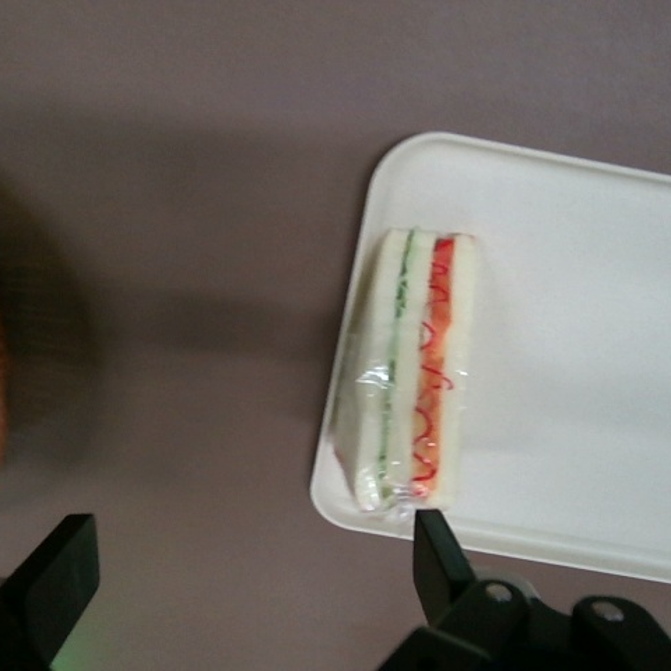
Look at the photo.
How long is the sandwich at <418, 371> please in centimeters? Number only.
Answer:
15.1
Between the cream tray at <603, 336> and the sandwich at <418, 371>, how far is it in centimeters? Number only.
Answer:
12.7
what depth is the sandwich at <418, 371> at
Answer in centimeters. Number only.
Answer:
27.0
